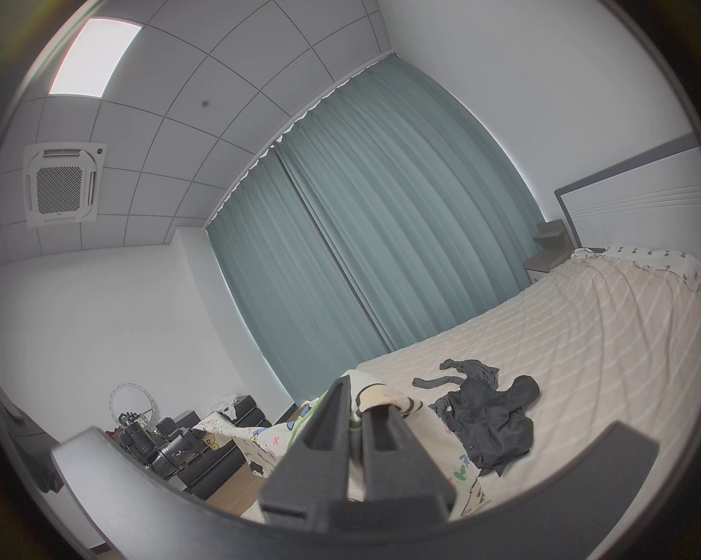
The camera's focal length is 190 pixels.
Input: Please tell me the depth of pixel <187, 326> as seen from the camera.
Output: 6.0 feet.
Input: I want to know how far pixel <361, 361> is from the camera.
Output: 5.8 feet.
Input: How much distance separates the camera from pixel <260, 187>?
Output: 6.3 feet.
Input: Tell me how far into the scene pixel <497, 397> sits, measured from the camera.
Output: 1.4 feet.
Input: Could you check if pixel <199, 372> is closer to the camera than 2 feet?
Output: No.
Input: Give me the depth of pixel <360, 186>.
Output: 5.1 feet.
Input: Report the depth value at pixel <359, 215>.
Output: 5.2 feet.
